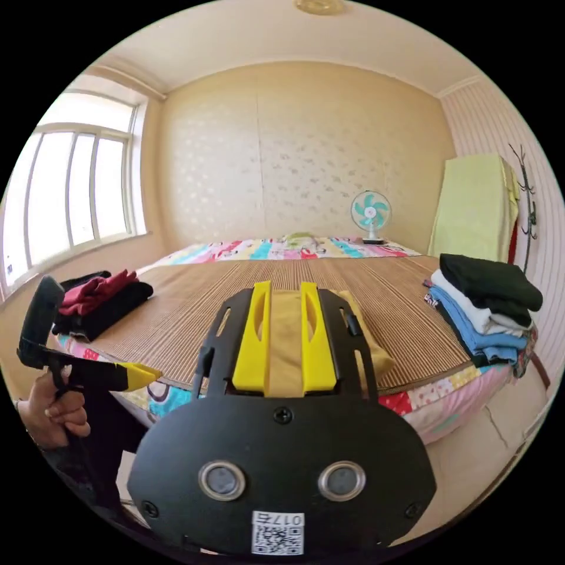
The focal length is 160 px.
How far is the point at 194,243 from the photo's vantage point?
210.6 centimetres

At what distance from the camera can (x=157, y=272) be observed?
3.512ft

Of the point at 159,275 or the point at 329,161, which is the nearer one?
the point at 159,275

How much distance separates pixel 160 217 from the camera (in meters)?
1.924

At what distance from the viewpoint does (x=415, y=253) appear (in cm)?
112.0

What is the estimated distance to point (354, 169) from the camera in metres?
1.604

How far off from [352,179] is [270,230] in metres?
1.226

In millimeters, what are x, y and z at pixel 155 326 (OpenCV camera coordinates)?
(-434, 130, 458)

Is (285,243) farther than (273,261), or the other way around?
(285,243)

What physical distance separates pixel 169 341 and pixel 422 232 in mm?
2906

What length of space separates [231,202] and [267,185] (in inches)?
20.02

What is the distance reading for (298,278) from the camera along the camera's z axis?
2.649ft

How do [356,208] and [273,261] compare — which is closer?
[273,261]

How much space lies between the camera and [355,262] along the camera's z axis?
3.314 feet

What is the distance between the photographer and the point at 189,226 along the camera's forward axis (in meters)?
2.017

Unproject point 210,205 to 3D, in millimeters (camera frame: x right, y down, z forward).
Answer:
(-940, -1081, 1893)

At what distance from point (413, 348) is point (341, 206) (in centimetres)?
191.8

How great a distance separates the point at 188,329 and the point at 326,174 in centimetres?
208.6

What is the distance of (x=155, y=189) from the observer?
1758 mm

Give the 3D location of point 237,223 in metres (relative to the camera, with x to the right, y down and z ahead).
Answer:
(-0.569, -0.827, 1.970)

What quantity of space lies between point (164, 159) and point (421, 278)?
3.242m
